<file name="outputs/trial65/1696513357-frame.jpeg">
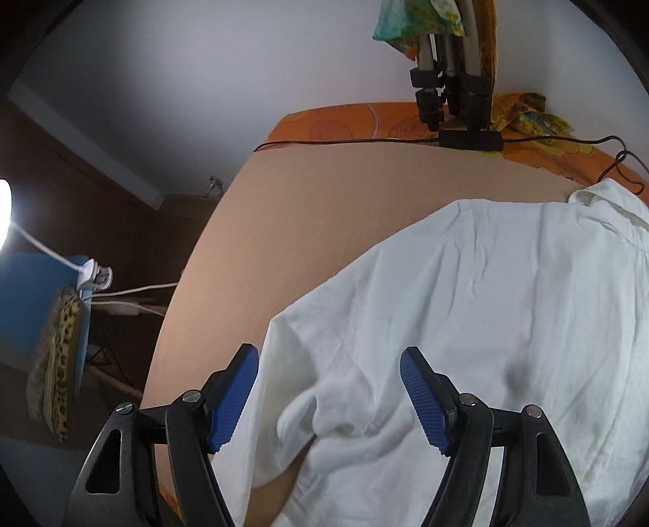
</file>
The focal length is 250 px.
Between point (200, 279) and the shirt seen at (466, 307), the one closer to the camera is the shirt seen at (466, 307).
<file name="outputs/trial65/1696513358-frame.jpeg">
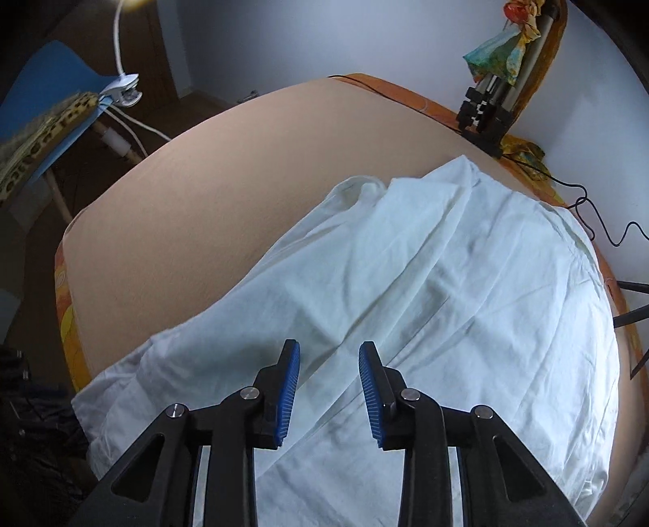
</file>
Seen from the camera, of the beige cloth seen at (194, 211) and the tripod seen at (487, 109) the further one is the tripod.
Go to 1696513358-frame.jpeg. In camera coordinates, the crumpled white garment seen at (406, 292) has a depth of 0.166 m.
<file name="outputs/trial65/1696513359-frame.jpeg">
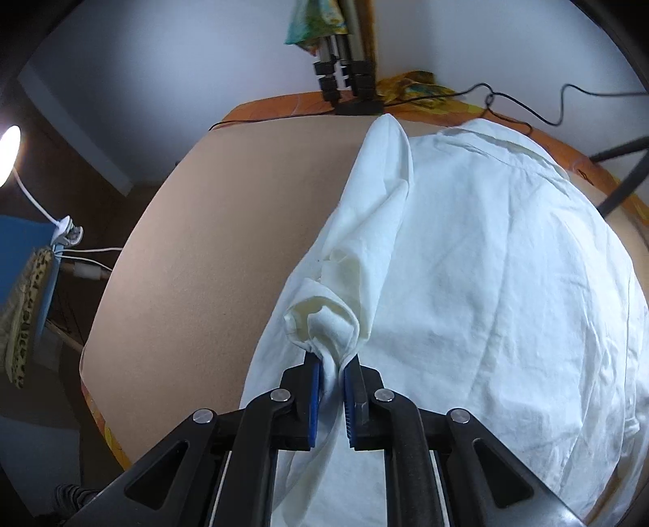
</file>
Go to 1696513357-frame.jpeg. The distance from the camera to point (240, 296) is 0.242 m.
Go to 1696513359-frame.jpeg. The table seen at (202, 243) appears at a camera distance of 0.259 m.
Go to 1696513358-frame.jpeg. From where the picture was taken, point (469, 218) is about 0.203 m away.
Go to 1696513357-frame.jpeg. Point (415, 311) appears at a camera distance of 0.162 m.
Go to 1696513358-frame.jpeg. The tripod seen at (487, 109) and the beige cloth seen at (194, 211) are 0.426 m apart.
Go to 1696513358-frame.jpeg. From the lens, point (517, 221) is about 0.205 m away.
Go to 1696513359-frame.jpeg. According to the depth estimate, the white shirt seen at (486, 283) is 0.155 m from the camera.
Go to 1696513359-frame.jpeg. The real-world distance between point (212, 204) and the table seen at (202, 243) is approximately 0.057 m.
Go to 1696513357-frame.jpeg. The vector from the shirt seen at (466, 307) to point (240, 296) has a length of 0.201 m.
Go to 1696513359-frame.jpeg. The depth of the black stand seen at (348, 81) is 0.267 m.
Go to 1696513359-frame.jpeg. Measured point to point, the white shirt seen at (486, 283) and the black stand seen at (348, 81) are 0.309 m apart.
